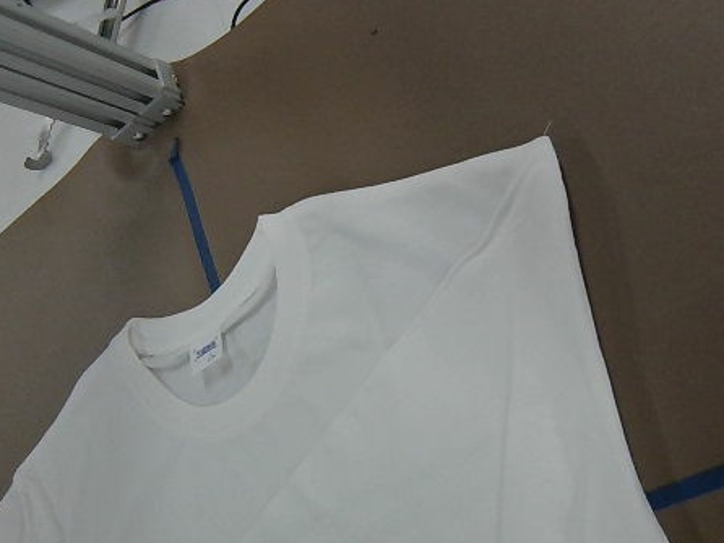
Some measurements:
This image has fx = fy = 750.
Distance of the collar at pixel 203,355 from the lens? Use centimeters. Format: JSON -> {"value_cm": 53.0}
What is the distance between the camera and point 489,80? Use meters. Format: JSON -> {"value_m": 0.436}
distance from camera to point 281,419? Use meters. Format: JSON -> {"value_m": 0.493}
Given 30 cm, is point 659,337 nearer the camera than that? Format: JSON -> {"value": false}
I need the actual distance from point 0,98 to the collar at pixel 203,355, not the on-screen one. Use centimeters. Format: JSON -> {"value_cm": 21.2}
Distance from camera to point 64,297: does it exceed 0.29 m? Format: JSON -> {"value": true}
